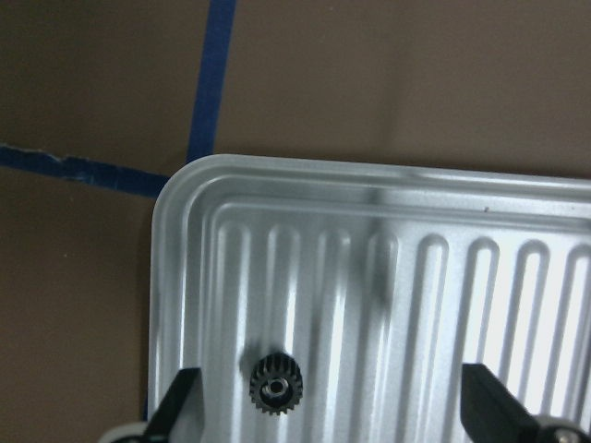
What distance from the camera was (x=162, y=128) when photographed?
0.562 ft

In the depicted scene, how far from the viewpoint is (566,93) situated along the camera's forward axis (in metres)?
0.167

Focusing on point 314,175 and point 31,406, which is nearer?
point 314,175

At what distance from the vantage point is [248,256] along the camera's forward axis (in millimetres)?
176

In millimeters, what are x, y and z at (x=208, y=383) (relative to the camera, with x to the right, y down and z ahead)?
(-38, 70, 184)

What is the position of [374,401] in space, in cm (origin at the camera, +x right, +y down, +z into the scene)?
(3.3, 7.8, 18.5)

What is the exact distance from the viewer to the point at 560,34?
0.164 metres

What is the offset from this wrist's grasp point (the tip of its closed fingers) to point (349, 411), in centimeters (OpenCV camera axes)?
(1.1, 2.4, 2.6)

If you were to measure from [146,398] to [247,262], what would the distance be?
77mm

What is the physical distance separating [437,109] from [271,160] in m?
0.068

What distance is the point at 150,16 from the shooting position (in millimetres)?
165

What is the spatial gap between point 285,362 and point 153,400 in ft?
0.193

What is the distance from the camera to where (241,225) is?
174 mm

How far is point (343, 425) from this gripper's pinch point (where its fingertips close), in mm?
42

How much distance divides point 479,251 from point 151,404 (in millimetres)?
151

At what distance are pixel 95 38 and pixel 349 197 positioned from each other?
0.117m

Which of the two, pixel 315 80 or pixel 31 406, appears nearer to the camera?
pixel 315 80

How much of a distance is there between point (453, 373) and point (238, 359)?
0.092 m

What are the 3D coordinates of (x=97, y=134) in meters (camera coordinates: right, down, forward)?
(-0.080, -0.035, 0.172)

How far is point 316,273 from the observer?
0.580ft

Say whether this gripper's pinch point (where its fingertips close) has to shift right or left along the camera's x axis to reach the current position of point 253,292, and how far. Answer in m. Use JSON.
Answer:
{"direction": "left", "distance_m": 0.030}

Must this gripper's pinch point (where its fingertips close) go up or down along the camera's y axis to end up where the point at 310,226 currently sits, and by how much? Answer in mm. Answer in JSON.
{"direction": "up", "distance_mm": 56}

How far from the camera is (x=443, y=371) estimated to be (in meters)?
0.182

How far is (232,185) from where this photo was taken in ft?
0.555
